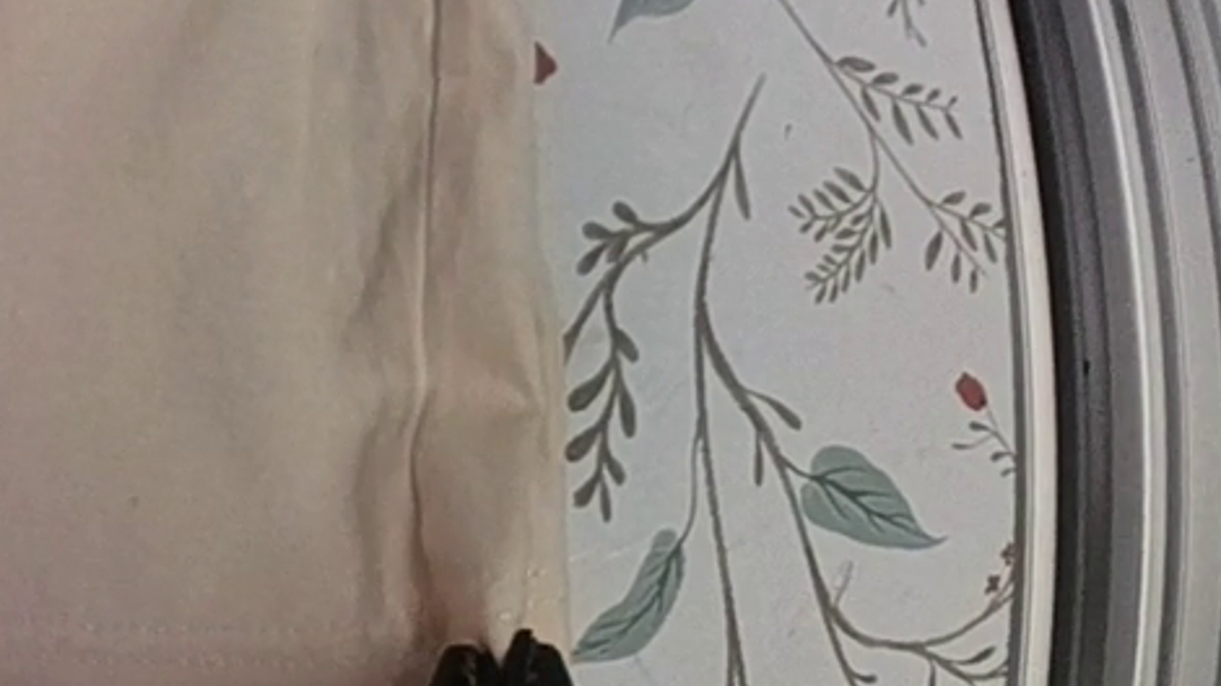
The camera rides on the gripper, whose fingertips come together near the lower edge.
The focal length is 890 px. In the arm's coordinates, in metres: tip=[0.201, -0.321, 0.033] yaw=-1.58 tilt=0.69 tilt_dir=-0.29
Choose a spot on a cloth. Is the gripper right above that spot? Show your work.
Cloth: pixel (118, 341)
Spot straight below the gripper: (459, 625)
Gap right in the picture ≈ -0.050 m
Gap up in the picture ≈ 0.041 m
Picture right, in the arm's axes = (cos(yaw), sin(yaw)) = (cos(-1.58), sin(-1.58)) = (-0.009, -1.000)
Picture up, in the arm's axes = (-sin(yaw), cos(yaw)) = (1.000, -0.009)
Move = gap right × picture right + gap up × picture up = -0.050 × (-0.009, -1.000) + 0.041 × (1.000, -0.009) = (0.041, 0.050) m
Target = tip + move = (0.201, -0.321) + (0.041, 0.050) = (0.242, -0.271) m
Distance to move = √(0.041² + 0.050²) = 0.065 m
Lined up (within 0.02 m)? 0.065 ≥ 0.02, so no
